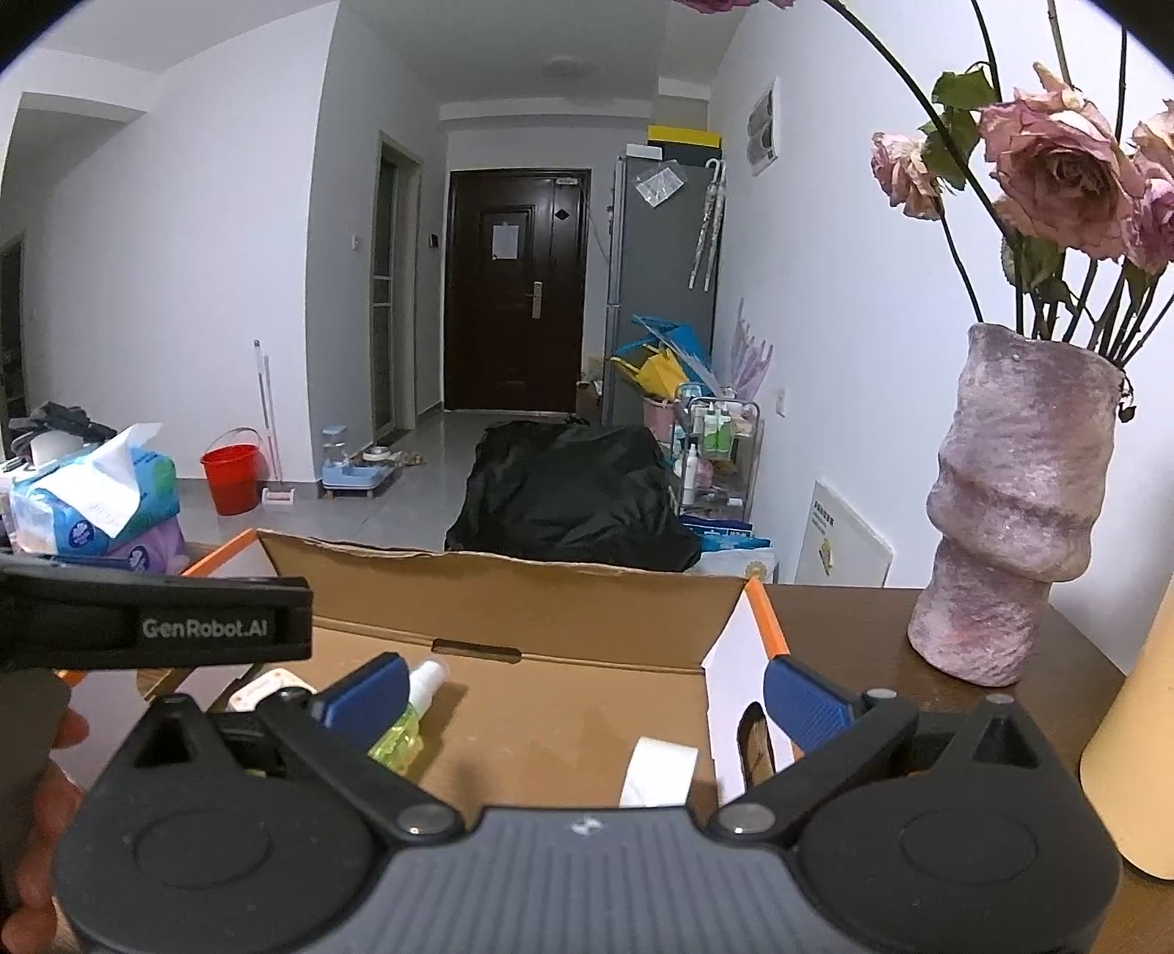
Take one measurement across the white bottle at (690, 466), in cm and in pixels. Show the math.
True span ≈ 21.3 cm
Opposite edges: (687, 505), (693, 444)
Apparent span = √((693 − 687)² + (505 − 444)²) = 61 px
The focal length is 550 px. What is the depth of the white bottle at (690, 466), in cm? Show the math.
Depth = focal length × true span / apparent span = 550 × 21.3 / 61 = 192.0 cm
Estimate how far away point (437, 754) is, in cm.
25.4
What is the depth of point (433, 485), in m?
2.764
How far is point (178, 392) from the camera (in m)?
2.258
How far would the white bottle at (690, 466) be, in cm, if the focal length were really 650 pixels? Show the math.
Depth = focal length × true span / apparent span = 650 × 21.3 / 61 = 227.0 cm
